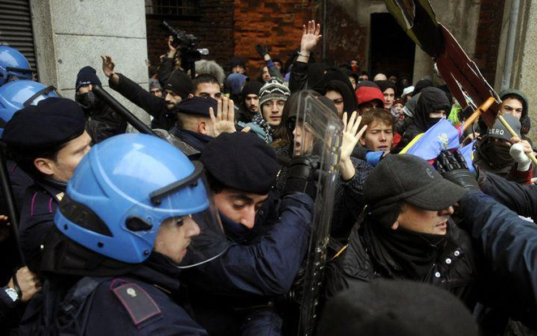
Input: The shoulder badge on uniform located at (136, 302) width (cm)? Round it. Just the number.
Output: 6
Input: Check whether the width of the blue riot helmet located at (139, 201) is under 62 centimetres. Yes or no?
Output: Yes.
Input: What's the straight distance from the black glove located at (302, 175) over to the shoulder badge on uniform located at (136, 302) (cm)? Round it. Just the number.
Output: 62
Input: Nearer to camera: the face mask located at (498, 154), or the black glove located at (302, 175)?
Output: black glove
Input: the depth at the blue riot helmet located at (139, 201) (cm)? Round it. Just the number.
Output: 142
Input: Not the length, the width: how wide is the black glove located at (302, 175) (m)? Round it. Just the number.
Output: 0.10
